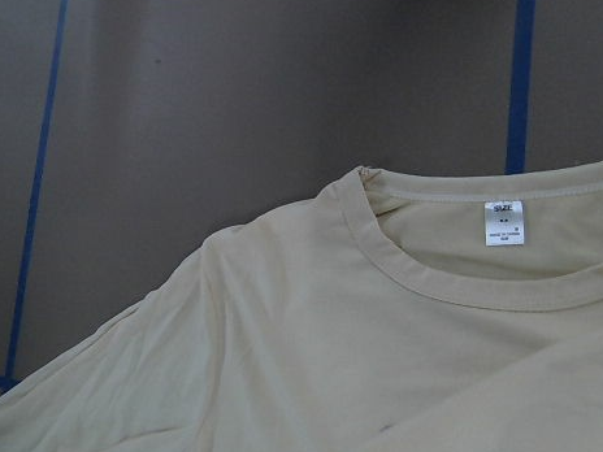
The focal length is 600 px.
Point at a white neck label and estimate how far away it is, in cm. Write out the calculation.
Position in the image: (504, 221)
Endpoints: (504, 200), (504, 244)
Span in pixels = 244 − 200 = 44 px
True span ≈ 2.6 cm
Distance = focal length × true span / span in pixels = 600 × 2.6 / 44 = 35.5 cm
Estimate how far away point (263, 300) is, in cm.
41.9
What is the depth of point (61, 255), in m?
0.52
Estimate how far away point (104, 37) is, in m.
0.53
